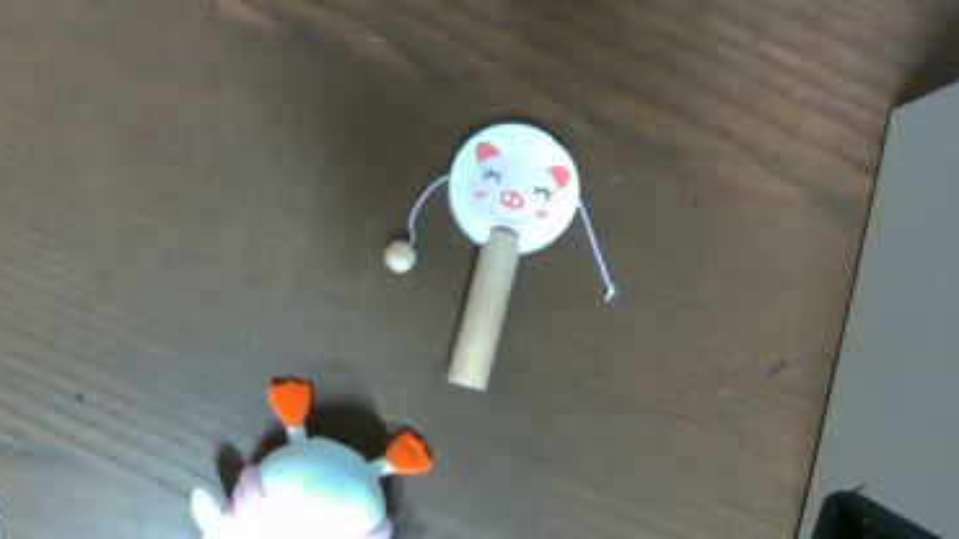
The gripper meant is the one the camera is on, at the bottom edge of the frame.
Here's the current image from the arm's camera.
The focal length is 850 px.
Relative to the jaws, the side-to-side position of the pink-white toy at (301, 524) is three centimetres to the left.
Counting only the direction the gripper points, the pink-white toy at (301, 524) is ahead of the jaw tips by thirteen centimetres.
